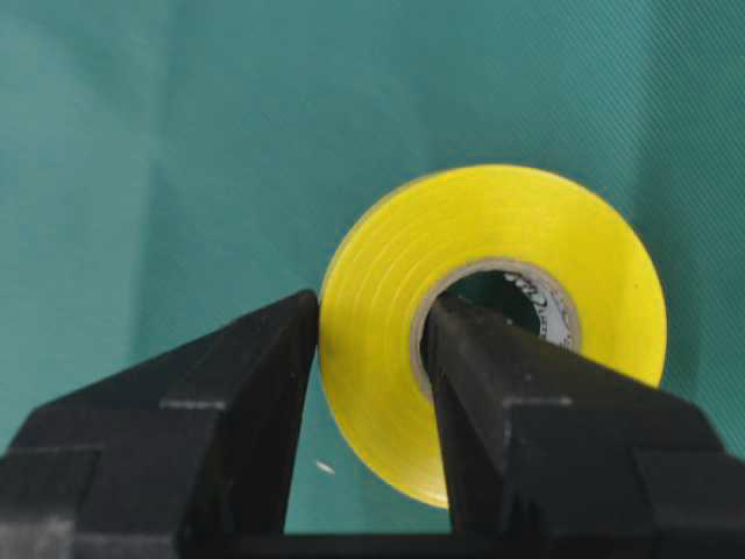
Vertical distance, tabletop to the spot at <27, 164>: 0 millimeters
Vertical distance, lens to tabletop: 183 millimeters
